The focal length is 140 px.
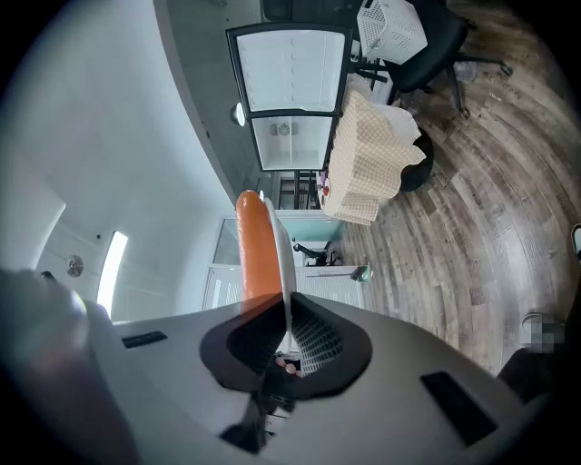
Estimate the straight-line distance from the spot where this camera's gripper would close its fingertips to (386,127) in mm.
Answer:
671

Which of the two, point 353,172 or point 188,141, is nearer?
point 353,172

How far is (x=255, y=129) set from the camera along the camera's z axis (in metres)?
0.605

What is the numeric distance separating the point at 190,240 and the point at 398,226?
3.071 metres

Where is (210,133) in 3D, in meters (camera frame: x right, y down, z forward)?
(-1.806, -2.114, 2.430)

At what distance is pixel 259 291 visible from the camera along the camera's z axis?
0.107m

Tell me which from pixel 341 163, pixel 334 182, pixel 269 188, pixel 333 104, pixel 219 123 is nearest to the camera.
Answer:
pixel 333 104

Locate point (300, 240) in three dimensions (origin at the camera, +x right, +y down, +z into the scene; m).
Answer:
(0.213, 0.251, 3.039)

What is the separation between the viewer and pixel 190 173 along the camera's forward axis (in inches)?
66.93

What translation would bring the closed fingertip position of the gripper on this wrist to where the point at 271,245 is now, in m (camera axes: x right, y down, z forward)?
(-0.009, -0.040, 0.001)

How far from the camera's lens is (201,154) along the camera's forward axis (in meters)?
1.447

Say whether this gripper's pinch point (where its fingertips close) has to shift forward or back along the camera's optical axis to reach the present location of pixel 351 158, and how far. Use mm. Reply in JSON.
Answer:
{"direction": "forward", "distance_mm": 390}

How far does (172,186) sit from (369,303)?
347.8 cm

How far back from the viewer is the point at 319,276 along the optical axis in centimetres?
177.7

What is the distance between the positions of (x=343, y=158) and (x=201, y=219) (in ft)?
8.888

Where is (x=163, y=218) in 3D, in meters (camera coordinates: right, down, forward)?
(-2.192, -0.181, 1.855)

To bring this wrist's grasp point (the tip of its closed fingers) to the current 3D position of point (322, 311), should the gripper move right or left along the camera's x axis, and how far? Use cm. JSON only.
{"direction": "right", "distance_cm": 2.7}

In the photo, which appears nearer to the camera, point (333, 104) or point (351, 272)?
point (333, 104)

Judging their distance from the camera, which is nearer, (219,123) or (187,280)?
(187,280)

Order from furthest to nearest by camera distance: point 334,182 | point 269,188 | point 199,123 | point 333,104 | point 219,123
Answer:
point 269,188, point 219,123, point 199,123, point 334,182, point 333,104

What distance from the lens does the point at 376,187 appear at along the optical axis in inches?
20.89

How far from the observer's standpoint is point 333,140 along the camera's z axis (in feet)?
2.199

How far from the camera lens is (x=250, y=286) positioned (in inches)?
4.29

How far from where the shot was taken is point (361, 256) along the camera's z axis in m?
1.795

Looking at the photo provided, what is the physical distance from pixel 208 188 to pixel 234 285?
1589mm

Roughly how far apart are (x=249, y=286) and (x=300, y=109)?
674 mm

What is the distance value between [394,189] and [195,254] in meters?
2.705
